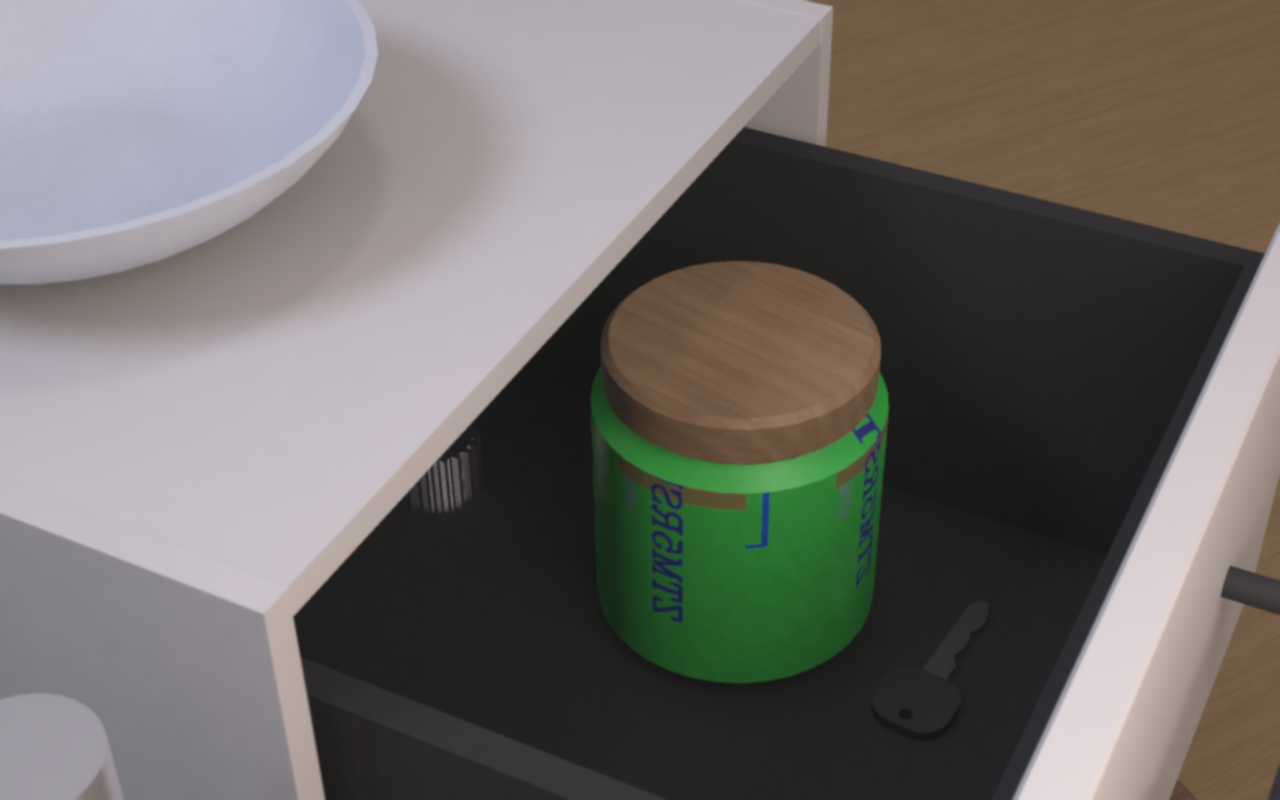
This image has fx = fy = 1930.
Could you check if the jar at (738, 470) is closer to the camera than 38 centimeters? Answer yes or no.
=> No
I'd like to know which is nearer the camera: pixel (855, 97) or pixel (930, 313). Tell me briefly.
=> In the comparison between pixel (855, 97) and pixel (930, 313), the closer to the camera is pixel (930, 313).
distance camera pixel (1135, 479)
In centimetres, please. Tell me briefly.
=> The estimated depth of pixel (1135, 479) from the camera is 55.2 centimeters.
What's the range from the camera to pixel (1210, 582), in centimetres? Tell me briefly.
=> Looking through the camera, pixel (1210, 582) is about 42.7 centimeters away.
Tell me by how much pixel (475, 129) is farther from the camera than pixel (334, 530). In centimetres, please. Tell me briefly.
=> Subtracting the depth of pixel (334, 530) from that of pixel (475, 129) gives 11.8 centimeters.
